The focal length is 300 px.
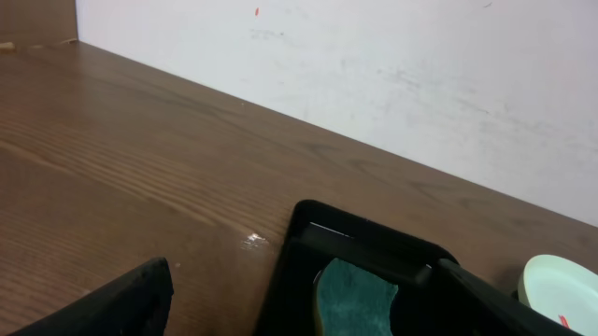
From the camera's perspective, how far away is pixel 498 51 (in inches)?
19.86

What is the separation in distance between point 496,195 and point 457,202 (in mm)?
141

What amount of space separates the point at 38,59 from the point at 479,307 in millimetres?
691

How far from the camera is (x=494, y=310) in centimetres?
6.5

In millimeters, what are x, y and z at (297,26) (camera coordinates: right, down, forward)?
(-6, -253, 538)

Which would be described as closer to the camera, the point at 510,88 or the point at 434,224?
the point at 434,224

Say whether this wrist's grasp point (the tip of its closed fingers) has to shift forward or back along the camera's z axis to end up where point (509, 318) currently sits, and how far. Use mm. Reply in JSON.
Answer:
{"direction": "back", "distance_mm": 34}

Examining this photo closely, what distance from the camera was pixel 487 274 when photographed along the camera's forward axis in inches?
15.35

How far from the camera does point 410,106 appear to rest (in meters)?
0.57

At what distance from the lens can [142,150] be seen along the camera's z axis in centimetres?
39.0

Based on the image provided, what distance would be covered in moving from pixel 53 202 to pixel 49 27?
1.523 feet

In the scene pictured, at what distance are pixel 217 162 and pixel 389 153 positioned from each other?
1.170ft

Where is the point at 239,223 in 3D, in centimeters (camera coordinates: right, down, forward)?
(-6.8, 6.1, 33.6)

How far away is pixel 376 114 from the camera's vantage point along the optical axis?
592 millimetres

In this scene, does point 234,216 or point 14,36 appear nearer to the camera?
point 234,216

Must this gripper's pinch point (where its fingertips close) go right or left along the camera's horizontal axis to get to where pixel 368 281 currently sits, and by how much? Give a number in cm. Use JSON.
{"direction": "right", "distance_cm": 6.3}

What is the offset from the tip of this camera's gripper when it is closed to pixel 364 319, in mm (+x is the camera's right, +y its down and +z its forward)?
(53, 90, 151)

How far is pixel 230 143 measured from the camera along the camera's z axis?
0.47 meters

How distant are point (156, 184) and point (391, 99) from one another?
431 millimetres

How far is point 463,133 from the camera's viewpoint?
581 mm

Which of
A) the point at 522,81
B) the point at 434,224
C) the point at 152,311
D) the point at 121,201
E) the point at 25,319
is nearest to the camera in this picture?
the point at 152,311

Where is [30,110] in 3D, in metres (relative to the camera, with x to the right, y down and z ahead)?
(-0.352, -0.075, 0.391)

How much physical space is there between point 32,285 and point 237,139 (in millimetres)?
311

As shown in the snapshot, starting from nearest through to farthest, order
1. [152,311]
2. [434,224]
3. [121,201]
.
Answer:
[152,311]
[121,201]
[434,224]

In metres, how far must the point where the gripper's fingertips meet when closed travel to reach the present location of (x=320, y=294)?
0.17

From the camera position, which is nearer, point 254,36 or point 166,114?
point 166,114

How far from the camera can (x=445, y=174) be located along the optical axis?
0.62 m
